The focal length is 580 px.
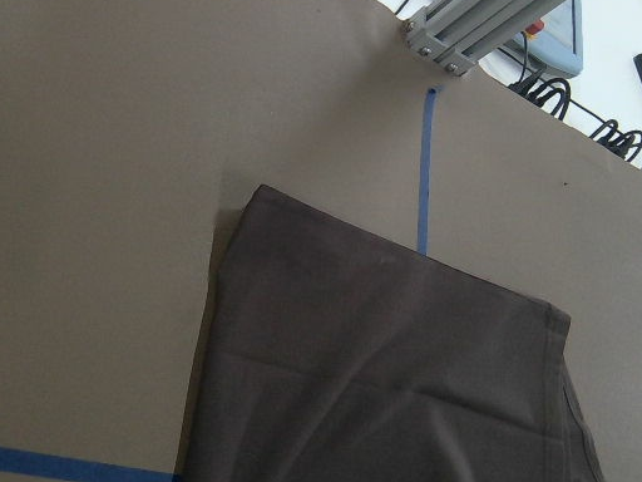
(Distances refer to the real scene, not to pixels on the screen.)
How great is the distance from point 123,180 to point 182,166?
0.04 metres

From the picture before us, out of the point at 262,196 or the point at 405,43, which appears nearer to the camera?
the point at 262,196

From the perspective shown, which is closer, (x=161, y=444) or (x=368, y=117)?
(x=161, y=444)

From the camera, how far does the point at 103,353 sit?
0.30 m

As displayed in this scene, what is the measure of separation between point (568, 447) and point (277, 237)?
0.30 m

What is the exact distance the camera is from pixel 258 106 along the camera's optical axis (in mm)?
408

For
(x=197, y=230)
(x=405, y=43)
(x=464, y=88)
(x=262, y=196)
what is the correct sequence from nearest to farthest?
(x=197, y=230) < (x=262, y=196) < (x=405, y=43) < (x=464, y=88)

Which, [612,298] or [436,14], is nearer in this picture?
[436,14]

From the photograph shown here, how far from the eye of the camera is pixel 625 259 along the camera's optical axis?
61.9 cm

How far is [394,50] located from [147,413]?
361 mm

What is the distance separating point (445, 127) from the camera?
0.52 meters

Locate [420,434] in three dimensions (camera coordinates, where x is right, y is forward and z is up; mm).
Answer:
(67, 403, -131)

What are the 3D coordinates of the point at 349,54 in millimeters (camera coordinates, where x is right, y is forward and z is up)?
(23, 475, 152)

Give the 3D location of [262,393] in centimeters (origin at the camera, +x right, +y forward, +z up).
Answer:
(-3.5, 34.6, -9.0)

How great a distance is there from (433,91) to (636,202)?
11.98 inches

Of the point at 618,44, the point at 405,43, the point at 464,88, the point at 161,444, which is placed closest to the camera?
the point at 161,444

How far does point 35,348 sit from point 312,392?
0.538 ft

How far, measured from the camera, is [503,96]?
1.907 feet

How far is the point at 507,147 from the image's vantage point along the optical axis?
1.836 ft

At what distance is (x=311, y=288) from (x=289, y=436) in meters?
0.09

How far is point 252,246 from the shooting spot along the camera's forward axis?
371 millimetres

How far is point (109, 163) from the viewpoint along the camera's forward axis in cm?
33.3

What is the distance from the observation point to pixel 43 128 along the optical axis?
31.7 centimetres
